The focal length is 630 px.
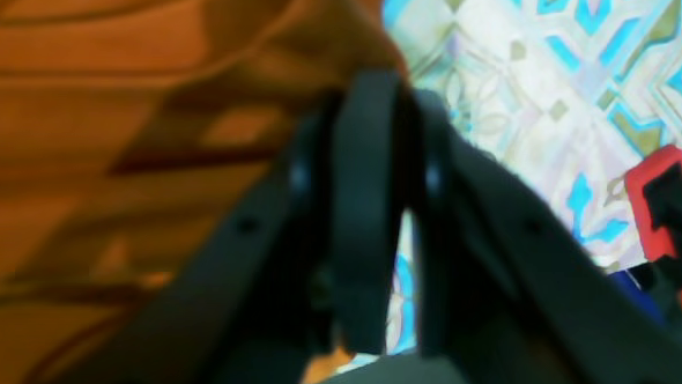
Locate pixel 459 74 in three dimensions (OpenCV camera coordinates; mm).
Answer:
(41, -40, 214)

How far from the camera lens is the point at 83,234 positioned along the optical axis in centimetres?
17.1

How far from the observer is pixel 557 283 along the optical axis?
7.0 cm

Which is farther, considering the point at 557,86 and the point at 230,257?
the point at 557,86

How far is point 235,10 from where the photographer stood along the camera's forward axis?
0.160 metres

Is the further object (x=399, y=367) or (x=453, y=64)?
(x=399, y=367)

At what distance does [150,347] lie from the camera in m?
0.066

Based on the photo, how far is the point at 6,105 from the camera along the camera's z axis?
0.509 ft

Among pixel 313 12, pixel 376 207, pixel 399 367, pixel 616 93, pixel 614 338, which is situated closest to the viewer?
pixel 614 338

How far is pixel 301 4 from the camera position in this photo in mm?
161

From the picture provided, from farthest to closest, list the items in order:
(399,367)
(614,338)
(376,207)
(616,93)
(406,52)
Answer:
(399,367)
(616,93)
(406,52)
(376,207)
(614,338)

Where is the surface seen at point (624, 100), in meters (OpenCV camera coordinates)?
(0.115, -0.037, 0.247)

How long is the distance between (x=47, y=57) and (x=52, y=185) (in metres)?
0.033

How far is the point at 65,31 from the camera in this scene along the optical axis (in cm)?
15.3

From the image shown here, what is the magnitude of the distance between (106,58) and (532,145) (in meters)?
0.155

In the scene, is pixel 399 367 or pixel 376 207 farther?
pixel 399 367

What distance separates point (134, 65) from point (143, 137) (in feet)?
0.062

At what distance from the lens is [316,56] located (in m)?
0.168

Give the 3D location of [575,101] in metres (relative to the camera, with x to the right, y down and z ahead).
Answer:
(0.091, -0.035, 0.238)

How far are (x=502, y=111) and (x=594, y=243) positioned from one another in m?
0.090

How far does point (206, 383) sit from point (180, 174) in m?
0.117

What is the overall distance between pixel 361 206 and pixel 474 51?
0.454 ft

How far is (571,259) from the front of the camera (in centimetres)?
7.5
